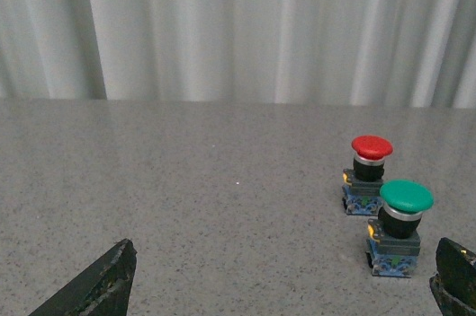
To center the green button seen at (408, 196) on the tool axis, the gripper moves 11 cm to the right and 8 cm down.
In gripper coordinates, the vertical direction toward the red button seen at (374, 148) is down.
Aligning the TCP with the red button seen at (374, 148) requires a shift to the right.
